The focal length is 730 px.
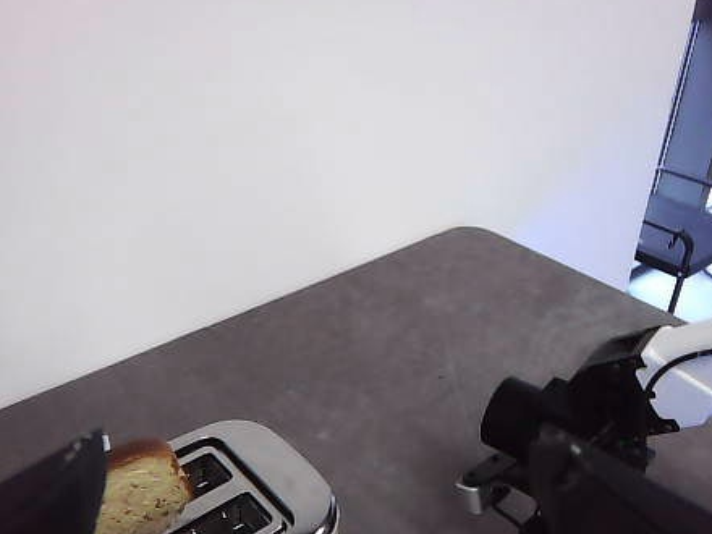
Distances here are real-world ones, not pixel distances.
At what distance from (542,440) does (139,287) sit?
88.3 centimetres

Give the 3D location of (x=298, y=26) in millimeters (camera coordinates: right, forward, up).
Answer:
(-74, 960, 308)

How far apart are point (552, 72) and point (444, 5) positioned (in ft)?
1.117

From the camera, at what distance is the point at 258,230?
105.0 centimetres

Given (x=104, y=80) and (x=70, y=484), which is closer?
(x=70, y=484)

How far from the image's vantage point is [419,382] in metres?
0.950

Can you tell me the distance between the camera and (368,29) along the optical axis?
3.411ft

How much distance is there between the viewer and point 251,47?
0.926 meters

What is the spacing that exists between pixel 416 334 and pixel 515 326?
0.148m

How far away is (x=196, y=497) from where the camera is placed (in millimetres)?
533

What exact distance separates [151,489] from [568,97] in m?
1.183

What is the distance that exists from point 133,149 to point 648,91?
119.6cm

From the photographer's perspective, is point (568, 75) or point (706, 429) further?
point (568, 75)

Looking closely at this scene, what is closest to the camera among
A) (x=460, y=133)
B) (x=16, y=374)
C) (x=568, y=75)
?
(x=16, y=374)

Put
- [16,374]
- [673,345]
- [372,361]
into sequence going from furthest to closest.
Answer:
1. [372,361]
2. [16,374]
3. [673,345]

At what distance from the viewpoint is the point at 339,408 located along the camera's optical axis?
0.901 metres

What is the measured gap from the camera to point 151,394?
91.0cm

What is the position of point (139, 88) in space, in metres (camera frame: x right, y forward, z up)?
(-0.248, 0.846, 0.205)

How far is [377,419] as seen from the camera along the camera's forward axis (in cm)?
88.6

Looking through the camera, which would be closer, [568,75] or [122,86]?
[122,86]

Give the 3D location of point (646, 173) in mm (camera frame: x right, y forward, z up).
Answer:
(687, 1798, 219)

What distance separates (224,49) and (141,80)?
0.374 feet

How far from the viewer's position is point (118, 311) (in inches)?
37.16
